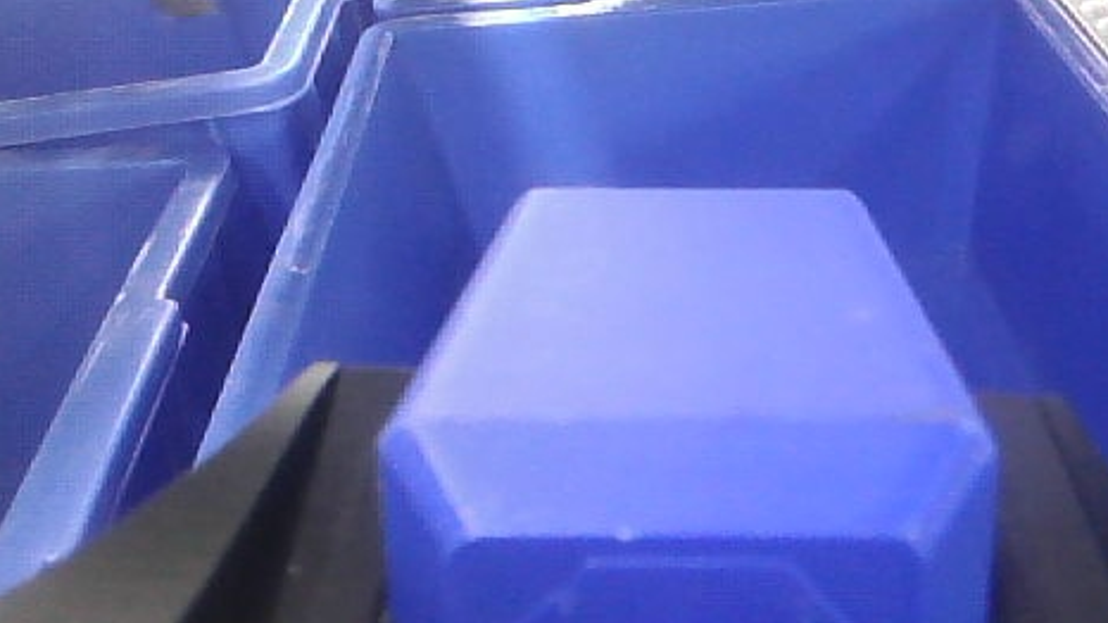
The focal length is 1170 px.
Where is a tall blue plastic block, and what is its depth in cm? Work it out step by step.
Pixel: (690, 452)
Edges: (386, 512), (992, 512)
Size in the image = 992 - 386 = 606 px
Physical size ≈ 4.0 cm
Depth = focal length * physical size / size in the image = 1170 * 4.0 / 606 = 7.7 cm
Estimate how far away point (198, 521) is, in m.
0.084
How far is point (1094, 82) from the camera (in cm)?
51.8
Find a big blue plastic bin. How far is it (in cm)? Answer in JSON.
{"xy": [89, 286], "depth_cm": 53.8}
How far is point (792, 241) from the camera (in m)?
0.117
